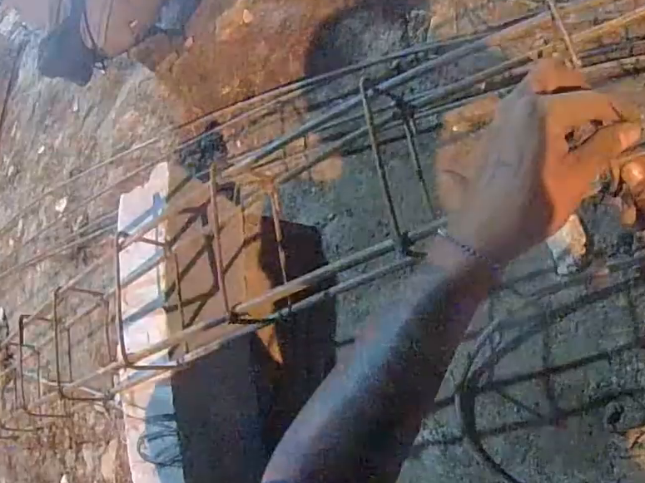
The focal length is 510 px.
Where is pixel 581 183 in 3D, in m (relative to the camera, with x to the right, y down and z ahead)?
(0.142, -0.035, 0.259)

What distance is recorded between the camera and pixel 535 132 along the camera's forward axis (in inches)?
10.06

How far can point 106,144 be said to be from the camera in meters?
1.238

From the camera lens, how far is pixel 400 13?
31.16 inches

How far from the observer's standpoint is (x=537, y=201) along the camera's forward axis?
25.6 cm

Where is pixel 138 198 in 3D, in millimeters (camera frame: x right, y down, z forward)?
(-262, -60, 685)

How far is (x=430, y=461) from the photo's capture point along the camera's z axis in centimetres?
55.9

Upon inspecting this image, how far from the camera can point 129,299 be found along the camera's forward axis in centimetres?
65.1

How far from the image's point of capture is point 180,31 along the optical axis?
1.174 m

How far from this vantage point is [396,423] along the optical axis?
287mm

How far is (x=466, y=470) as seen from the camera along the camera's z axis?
535 millimetres
